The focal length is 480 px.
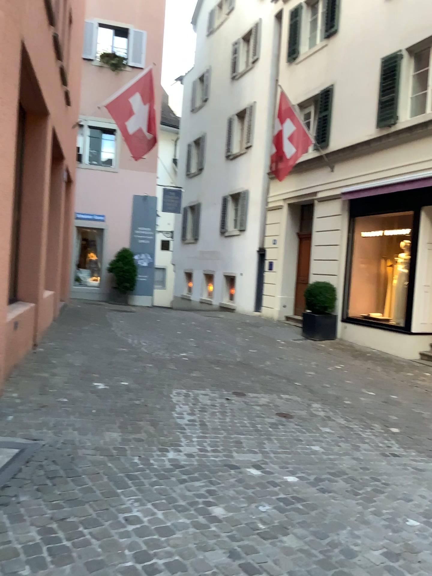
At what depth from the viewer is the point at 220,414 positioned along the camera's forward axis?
4801mm

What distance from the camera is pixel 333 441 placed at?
4398 millimetres

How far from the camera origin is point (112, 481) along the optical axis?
112 inches

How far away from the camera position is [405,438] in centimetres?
485

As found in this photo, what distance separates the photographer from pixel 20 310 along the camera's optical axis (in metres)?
4.34

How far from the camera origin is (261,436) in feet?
13.9

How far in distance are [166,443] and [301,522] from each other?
131 centimetres

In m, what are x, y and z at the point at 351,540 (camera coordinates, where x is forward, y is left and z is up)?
(2.62, -0.74, -1.41)

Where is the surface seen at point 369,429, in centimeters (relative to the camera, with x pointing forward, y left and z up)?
(497, -159, -153)

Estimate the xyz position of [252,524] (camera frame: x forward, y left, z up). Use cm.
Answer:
(261, -20, -132)

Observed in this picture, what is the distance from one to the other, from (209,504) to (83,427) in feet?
4.65

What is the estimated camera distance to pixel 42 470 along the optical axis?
9.50 feet

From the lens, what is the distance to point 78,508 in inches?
98.2

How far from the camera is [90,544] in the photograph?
2207 mm
